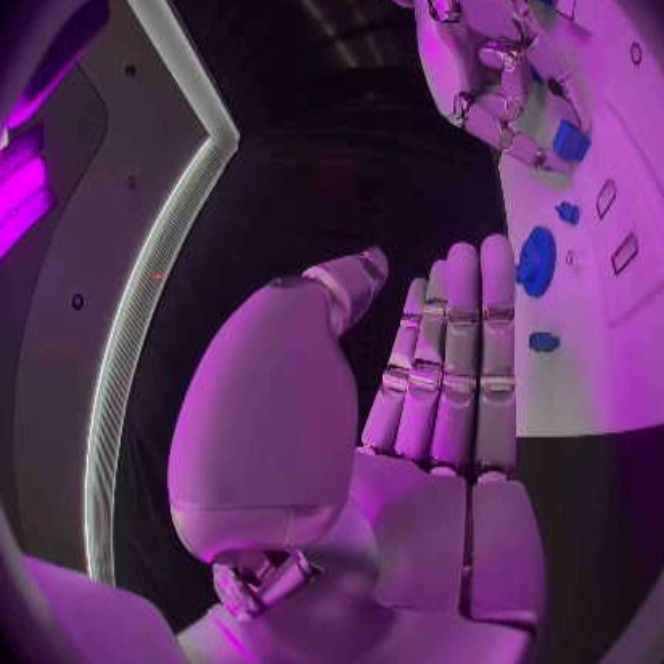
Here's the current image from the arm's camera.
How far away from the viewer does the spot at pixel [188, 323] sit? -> 86.7 cm
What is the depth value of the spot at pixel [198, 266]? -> 96.1 cm
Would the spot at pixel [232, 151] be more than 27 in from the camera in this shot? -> Yes
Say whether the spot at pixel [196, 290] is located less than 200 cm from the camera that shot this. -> Yes
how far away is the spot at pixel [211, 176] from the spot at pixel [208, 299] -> 85.2 cm
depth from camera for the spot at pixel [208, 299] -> 86.2 cm
